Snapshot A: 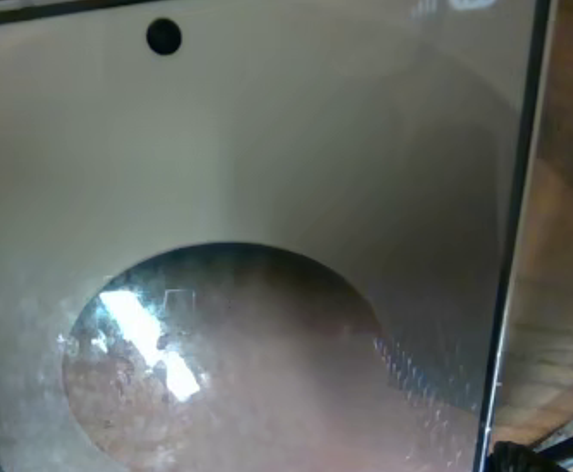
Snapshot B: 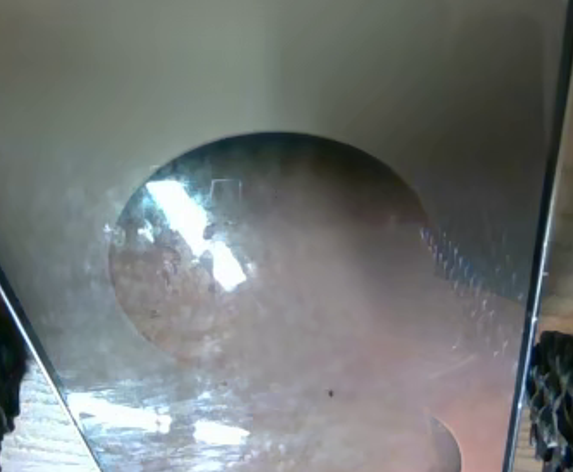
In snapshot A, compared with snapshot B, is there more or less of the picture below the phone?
Less.
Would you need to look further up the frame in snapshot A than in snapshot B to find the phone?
No.
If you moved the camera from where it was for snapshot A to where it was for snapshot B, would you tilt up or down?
Down.
